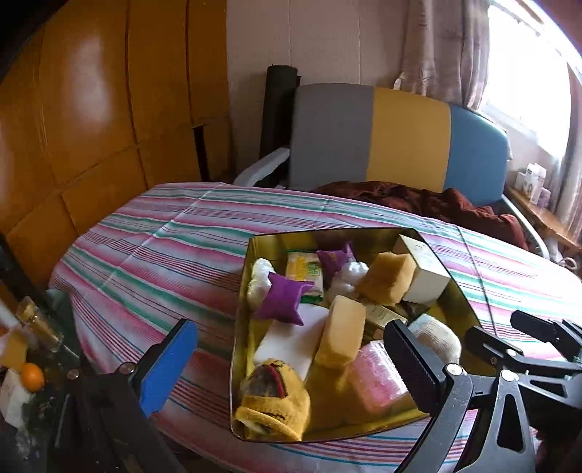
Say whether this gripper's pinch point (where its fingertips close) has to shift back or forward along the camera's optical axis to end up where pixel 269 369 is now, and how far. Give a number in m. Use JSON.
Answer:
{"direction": "forward", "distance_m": 0.035}

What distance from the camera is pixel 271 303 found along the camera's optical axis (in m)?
0.238

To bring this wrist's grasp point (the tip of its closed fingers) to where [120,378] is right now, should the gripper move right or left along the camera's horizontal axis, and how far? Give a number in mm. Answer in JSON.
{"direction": "left", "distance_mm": 63}

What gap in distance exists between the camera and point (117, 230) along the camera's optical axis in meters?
0.471

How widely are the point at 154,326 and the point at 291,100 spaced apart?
3.816ft

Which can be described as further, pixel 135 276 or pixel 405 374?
pixel 135 276

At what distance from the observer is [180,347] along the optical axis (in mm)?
89

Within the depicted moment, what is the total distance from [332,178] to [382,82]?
2.155 ft

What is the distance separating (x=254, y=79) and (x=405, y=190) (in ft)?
3.687

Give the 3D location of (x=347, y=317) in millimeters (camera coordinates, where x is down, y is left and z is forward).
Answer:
(61, -56, 205)

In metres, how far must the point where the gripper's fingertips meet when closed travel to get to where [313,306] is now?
0.138

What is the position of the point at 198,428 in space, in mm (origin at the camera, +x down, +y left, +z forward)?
(180, 95, 164)

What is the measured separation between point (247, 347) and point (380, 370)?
0.142 meters

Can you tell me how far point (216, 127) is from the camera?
112.5 centimetres

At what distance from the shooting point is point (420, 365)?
0.228 ft

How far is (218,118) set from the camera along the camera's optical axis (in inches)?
44.36

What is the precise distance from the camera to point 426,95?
77.8 cm

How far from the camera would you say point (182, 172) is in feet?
3.240

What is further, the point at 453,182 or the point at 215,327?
the point at 453,182

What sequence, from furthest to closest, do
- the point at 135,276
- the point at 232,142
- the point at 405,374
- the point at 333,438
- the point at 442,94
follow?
the point at 232,142
the point at 442,94
the point at 135,276
the point at 333,438
the point at 405,374

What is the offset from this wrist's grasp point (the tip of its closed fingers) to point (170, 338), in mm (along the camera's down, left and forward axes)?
(3, 53, -46)

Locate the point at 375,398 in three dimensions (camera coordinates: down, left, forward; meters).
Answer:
(0.133, -0.080, 0.164)

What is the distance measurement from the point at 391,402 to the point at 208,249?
36.9 centimetres

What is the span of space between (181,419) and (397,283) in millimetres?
275

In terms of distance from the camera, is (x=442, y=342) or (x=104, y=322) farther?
(x=104, y=322)

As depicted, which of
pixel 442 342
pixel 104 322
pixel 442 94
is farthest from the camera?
pixel 442 94

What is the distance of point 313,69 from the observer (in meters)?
0.922
